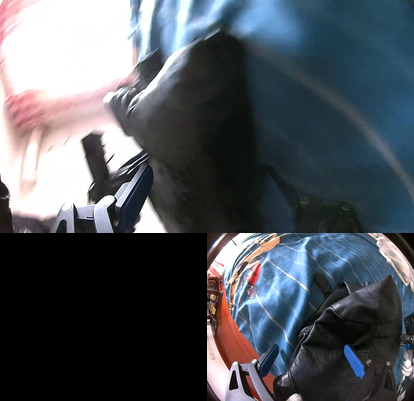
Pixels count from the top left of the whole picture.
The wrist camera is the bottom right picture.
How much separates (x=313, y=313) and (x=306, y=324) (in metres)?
0.020

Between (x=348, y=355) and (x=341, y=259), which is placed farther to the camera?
(x=341, y=259)

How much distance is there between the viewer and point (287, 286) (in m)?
0.121

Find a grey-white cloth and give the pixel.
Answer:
(394, 260)

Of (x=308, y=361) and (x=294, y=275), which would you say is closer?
(x=308, y=361)

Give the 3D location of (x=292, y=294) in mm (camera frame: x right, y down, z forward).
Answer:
(-28, -35, 121)

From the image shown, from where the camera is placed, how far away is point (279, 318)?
0.389 feet

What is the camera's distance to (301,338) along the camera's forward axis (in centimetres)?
11.2

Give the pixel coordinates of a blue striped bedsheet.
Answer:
[287,287]

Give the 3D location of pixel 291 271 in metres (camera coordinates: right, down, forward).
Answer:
(-0.034, -0.084, 0.127)

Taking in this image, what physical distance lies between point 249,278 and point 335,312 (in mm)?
191

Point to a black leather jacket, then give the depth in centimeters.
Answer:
[349, 326], 10.2 centimeters

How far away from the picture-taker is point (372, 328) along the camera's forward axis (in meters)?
0.102

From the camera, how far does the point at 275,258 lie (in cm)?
13.0

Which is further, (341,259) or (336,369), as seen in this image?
(341,259)

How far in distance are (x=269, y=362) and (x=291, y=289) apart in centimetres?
10.9

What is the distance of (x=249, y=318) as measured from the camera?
121 millimetres

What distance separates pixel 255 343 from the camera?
4.39 inches

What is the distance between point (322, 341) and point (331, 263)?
151mm

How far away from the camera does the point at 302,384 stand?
8.0 cm

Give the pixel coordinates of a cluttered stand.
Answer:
(212, 293)
